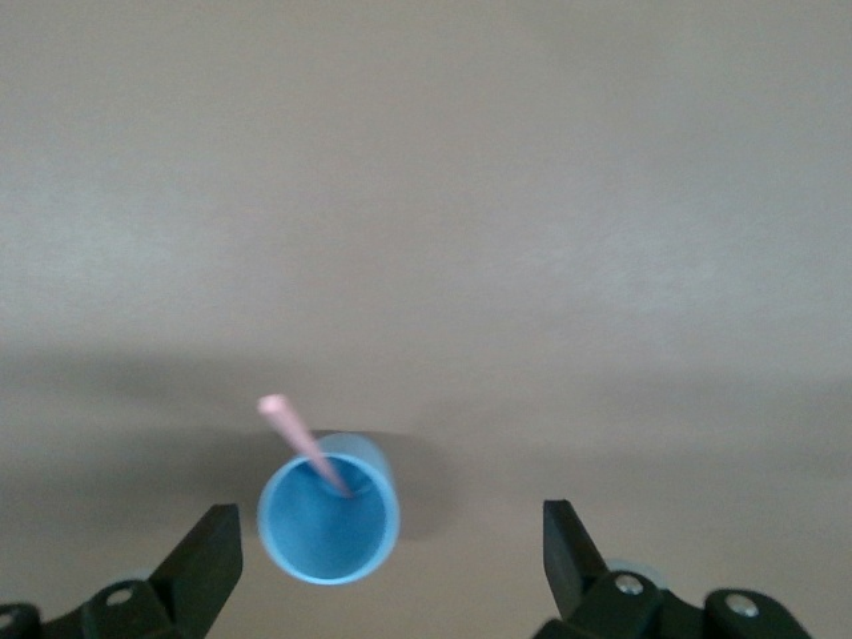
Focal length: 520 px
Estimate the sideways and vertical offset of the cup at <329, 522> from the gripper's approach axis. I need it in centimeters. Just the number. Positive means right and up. [-5.9, -10.9]
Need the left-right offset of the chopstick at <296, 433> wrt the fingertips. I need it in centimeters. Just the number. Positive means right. -5.9
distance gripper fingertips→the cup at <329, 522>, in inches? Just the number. 9.2
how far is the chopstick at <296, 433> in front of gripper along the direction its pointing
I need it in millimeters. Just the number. 111
